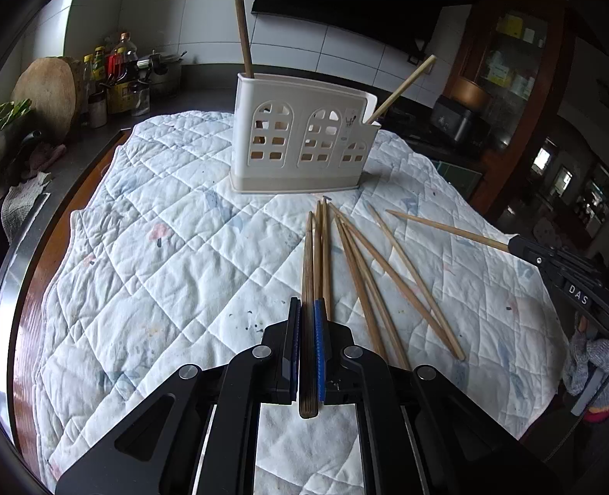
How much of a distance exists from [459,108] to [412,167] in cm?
75.3

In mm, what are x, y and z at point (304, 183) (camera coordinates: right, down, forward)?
(0, -84, 307)

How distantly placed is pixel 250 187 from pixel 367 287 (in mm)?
182

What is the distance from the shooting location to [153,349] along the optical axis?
0.14 meters

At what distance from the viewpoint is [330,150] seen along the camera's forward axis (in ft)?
0.92

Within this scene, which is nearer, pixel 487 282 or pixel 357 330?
pixel 357 330

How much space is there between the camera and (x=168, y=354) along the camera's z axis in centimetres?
14.3

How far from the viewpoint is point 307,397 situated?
0.270ft

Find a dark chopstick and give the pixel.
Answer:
(306, 265)

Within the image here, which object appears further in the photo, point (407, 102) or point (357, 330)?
point (407, 102)

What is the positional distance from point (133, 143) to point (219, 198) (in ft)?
0.89

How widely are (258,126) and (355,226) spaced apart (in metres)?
0.16

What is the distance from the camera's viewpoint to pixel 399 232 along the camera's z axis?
302mm

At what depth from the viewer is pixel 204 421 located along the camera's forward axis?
0.05 meters

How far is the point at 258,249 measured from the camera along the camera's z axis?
230 mm

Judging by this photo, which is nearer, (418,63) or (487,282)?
(487,282)

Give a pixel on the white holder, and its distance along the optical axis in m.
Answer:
(301, 137), 0.253 m

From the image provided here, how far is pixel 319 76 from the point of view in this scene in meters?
0.92

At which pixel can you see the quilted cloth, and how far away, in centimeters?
(170,258), 20.1 centimeters

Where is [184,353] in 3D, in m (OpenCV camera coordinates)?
(-0.088, 0.078, 0.147)
